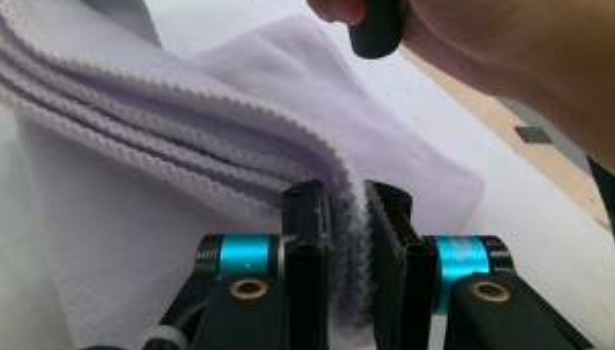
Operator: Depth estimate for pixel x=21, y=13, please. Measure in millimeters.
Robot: 117mm
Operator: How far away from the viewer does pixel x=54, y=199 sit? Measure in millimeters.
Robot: 169mm
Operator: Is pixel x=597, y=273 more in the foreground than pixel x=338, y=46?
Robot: yep
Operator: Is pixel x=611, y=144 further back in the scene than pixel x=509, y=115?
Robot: nope
